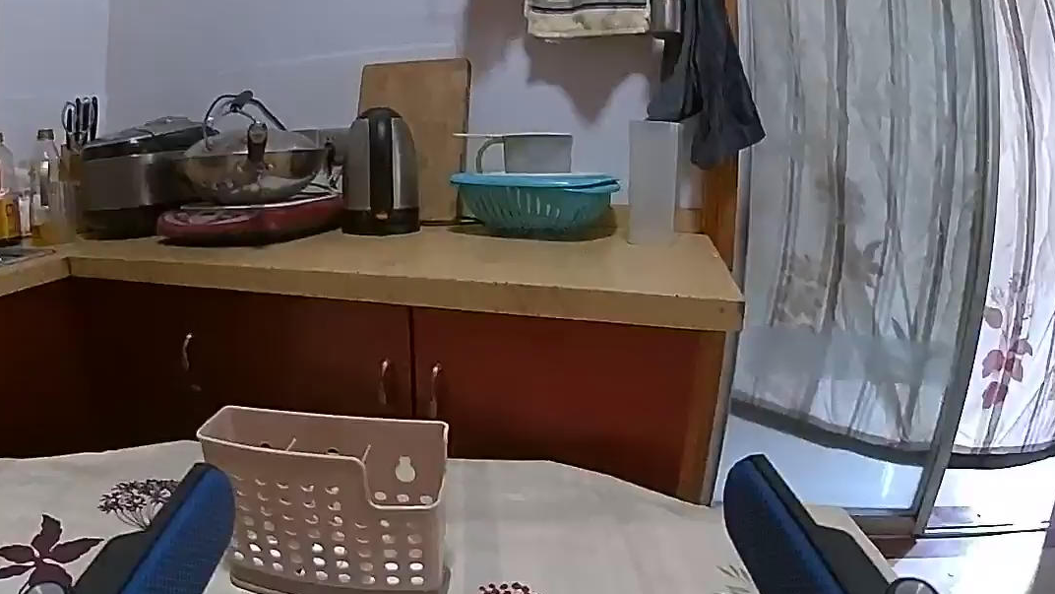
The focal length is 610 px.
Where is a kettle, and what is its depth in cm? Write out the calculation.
Pixel: (379, 149)
Edge pixels: (343, 171), (417, 171)
Apparent span = 417 - 343 = 74 px
Actual span ≈ 13.7 cm
Depth = focal length * actual span / apparent span = 610 * 13.7 / 74 = 112.9 cm
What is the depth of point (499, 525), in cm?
55.1
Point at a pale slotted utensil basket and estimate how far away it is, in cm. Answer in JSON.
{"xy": [335, 499], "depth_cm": 40.2}
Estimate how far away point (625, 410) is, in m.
0.724
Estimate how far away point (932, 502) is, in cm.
122.3
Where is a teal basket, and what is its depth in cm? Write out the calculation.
Pixel: (510, 207)
Edge pixels: (462, 204), (608, 208)
Apparent span = sqrt((608 - 462)^2 + (208 - 204)^2) = 146 px
Actual span ≈ 26.1 cm
Depth = focal length * actual span / apparent span = 610 * 26.1 / 146 = 109.0 cm
